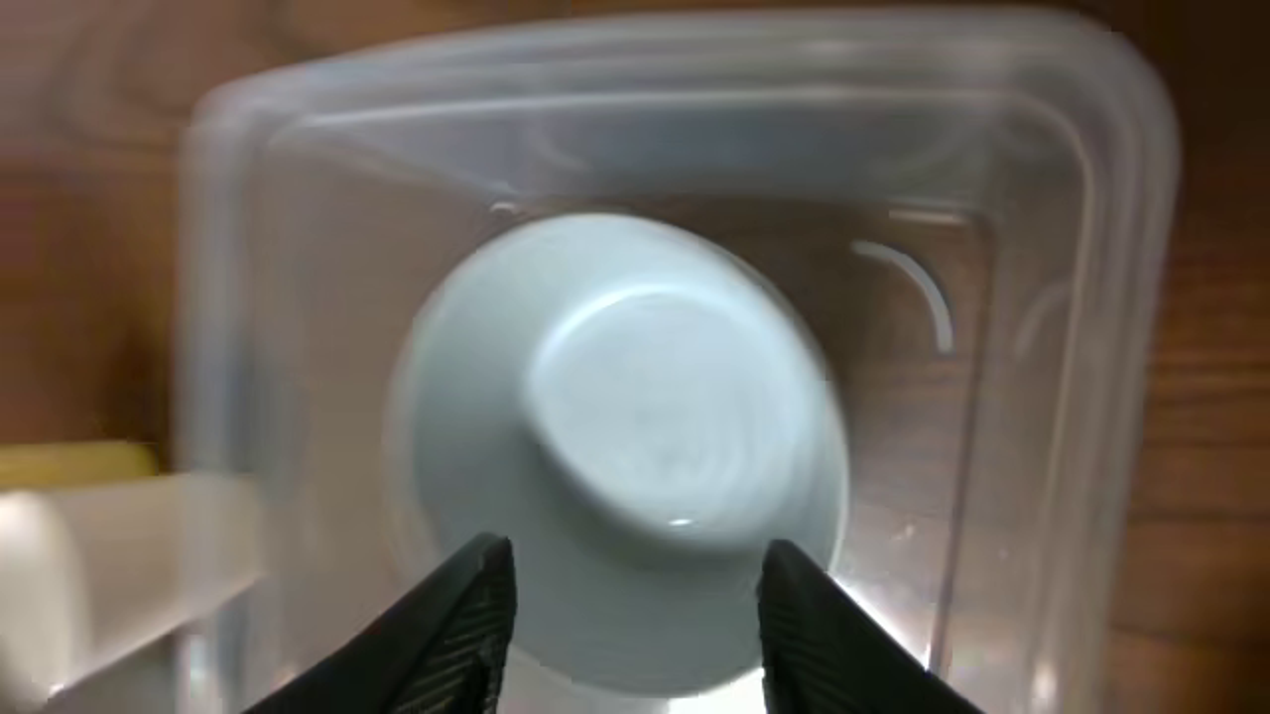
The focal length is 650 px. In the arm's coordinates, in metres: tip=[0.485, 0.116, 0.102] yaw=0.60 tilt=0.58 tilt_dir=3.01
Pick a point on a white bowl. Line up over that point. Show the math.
White bowl: pixel (616, 419)
Spot straight below the gripper: (774, 468)
Error right in the picture: about -0.046 m
Error up in the picture: about 0.011 m
Picture right, in the arm's axes = (cos(yaw), sin(yaw)) = (cos(0.60), sin(0.60)) = (0.825, 0.565)
Picture up, in the arm's axes = (-sin(yaw), cos(yaw)) = (-0.565, 0.825)
Move = error right * picture right + error up * picture up = -0.046 * (0.825, 0.565) + 0.011 * (-0.565, 0.825) = (-0.044, -0.017) m
Target = tip + move = (0.485, 0.116) + (-0.044, -0.017) = (0.441, 0.099) m
Distance to move = sqrt((-0.044)^2 + (-0.017)^2) = 0.047 m
Lined up to begin with (within 0.02 m)? 0.047 >= 0.02, so no
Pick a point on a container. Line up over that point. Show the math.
Container: pixel (919, 155)
Spot straight below the gripper: (774, 468)
Error right in the picture: about 0.033 m
Error up in the picture: about 0.085 m
Picture right, in the arm's axes = (cos(yaw), sin(yaw)) = (cos(0.60), sin(0.60)) = (0.825, 0.565)
Picture up, in the arm's axes = (-sin(yaw), cos(yaw)) = (-0.565, 0.825)
Move = error right * picture right + error up * picture up = 0.033 * (0.825, 0.565) + 0.085 * (-0.565, 0.825) = (-0.021, 0.089) m
Target = tip + move = (0.485, 0.116) + (-0.021, 0.089) = (0.464, 0.205) m
Distance to move = sqrt((-0.021)^2 + 0.089^2) = 0.091 m
Lined up to begin with (within 0.02 m)? 0.091 >= 0.02, so no
